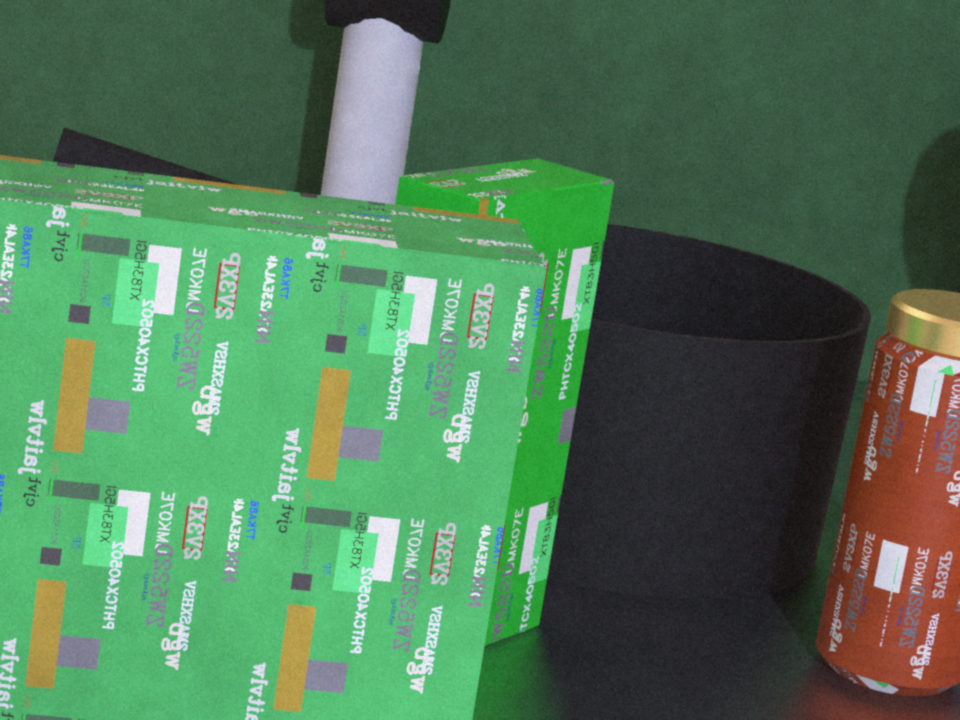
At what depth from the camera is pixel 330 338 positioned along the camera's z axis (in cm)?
79.7

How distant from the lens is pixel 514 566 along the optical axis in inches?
41.33

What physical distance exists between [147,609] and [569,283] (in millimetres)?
271

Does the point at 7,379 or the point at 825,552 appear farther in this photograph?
the point at 825,552

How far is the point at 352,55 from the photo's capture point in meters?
1.361

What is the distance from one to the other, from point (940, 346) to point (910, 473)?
0.051m

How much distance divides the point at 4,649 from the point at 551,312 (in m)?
0.288

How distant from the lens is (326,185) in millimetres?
1384

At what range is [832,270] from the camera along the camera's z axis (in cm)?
151.9

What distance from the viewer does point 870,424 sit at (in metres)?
1.053

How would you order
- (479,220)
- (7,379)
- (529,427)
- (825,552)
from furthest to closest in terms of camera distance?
(825,552), (529,427), (479,220), (7,379)

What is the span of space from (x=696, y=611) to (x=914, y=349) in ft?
0.524

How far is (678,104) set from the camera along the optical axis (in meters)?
1.481

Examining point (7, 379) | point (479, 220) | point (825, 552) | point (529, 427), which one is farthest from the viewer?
point (825, 552)

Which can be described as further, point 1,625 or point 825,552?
point 825,552

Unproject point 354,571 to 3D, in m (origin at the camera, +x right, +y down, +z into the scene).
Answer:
(-0.038, 0.064, 0.819)

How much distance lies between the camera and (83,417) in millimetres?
795

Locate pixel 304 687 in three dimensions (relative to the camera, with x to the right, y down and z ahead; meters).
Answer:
(-0.054, 0.101, 0.828)

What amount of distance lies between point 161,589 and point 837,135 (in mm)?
770

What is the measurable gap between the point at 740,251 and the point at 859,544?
253mm

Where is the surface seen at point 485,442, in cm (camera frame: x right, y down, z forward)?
(0.2, 2.5, 81.2)

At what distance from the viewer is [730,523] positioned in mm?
1134
